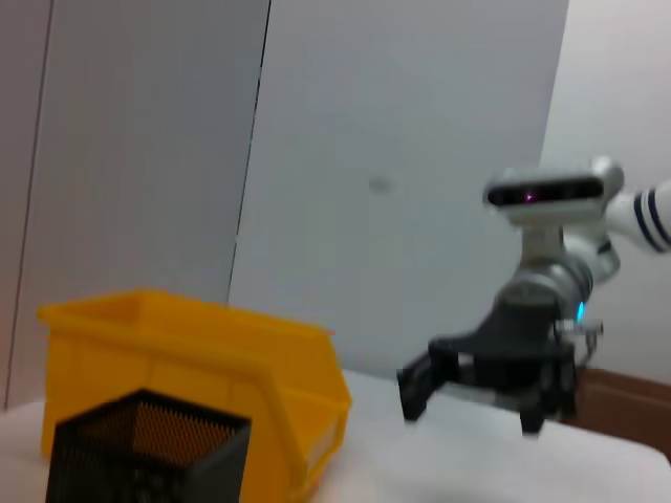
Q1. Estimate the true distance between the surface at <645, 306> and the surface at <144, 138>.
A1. 264.6 cm

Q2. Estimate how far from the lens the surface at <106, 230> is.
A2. 66.1 cm

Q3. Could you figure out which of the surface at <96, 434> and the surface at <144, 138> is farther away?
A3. The surface at <144, 138>

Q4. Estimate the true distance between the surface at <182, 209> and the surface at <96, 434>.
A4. 48.4 cm

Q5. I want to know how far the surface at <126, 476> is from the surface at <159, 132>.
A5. 49.7 cm

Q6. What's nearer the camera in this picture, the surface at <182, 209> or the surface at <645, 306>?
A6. The surface at <182, 209>

